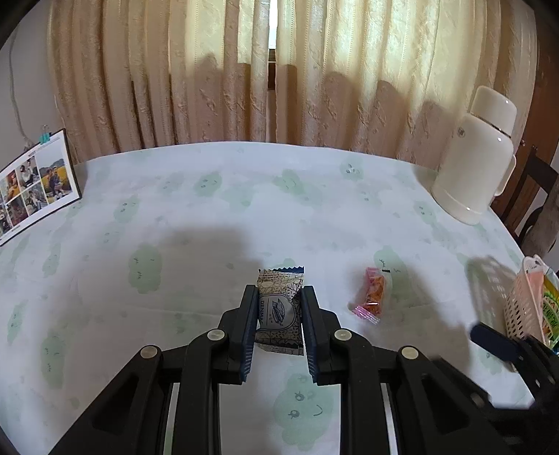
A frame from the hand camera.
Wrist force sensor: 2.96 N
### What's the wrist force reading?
2.96 N

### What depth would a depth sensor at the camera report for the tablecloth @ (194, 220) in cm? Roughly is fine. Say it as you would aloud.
Twenty-seven centimetres

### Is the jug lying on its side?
No, it's standing upright.

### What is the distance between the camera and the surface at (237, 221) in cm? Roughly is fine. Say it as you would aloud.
Twenty-seven centimetres

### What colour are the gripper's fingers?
Black

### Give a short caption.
Gripper over small packets on a table

